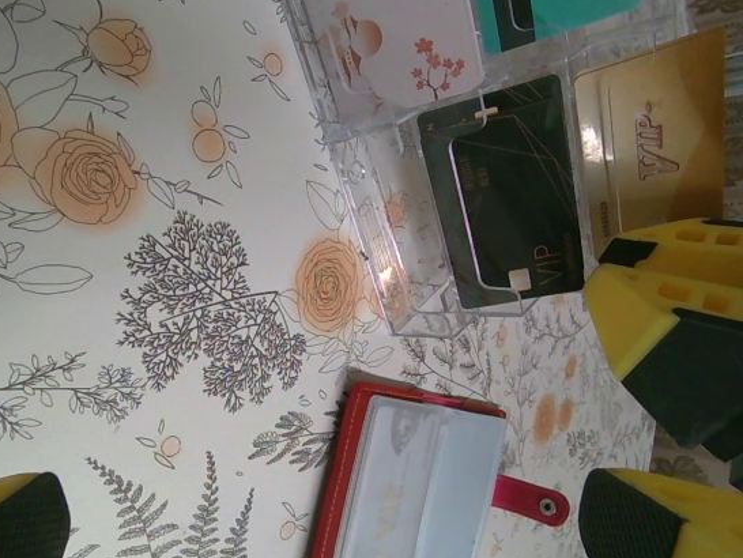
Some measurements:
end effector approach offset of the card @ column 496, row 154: 0.147 m.
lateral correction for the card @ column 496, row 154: Right.
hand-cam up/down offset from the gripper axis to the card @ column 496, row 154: 0.033 m up.
